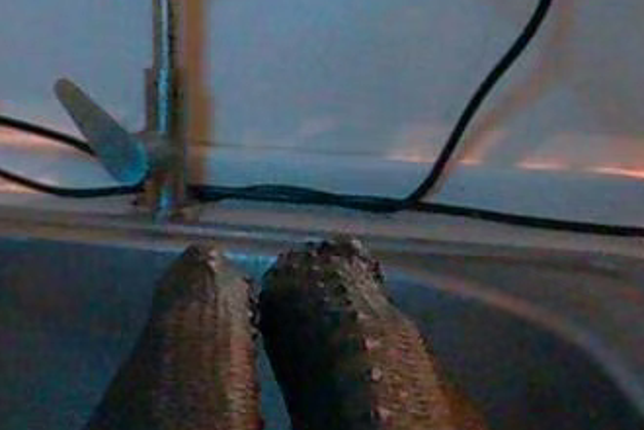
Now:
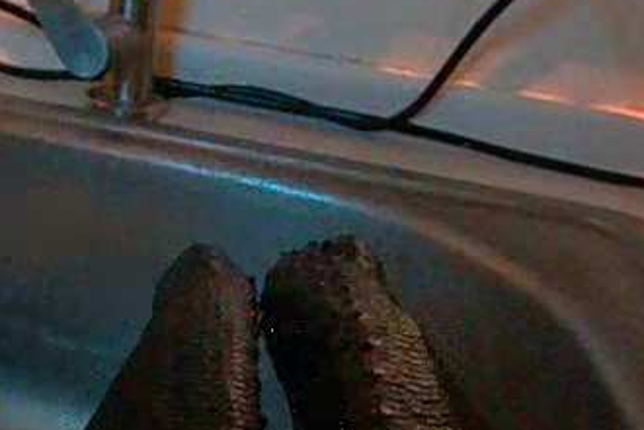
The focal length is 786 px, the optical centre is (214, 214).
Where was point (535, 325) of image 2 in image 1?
[553, 350]
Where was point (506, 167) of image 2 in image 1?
[515, 232]
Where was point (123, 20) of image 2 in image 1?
[158, 134]
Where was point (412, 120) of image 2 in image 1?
[423, 199]
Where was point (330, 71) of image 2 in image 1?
[345, 165]
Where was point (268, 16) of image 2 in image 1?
[284, 124]
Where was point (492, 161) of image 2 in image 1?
[501, 228]
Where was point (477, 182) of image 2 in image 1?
[489, 246]
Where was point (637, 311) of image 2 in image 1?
[643, 328]
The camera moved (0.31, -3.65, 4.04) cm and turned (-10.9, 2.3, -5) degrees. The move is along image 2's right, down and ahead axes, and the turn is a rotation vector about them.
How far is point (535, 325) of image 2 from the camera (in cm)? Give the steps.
Same point in image 1: (553, 350)
Lens distortion: small
With the camera's turn undone = (553, 350) rotated by (10.9, -2.3, 5) degrees = (504, 225)
Disparity in y = 225 - 325 = -100 px
Pixels from centre = 225 - 214 = 11 px
Depth = (focal length × move down - pixels from centre × move ahead) / disparity = (786 × (-3.65) - 11 × 4.04) / (-100) = (-2868.9 - 44.44) / (-100) = -2913.34 / (-100) = 29.1 cm
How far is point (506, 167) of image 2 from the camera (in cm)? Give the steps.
Same point in image 1: (515, 232)
Lens distortion: small
With the camera's turn undone = (515, 232) rotated by (10.9, -2.3, 5) degrees = (486, 107)
Disparity in y = 107 - 167 = -60 px
Pixels from centre = 107 - 214 = -107 px
Depth = (focal length × move down - pixels from centre × move ahead) / disparity = (786 × (-3.65) - (-107) × 4.04) / (-60) = (-2868.9 - (-432.28)) / (-60) = -2436.62 / (-60) = 40.6 cm
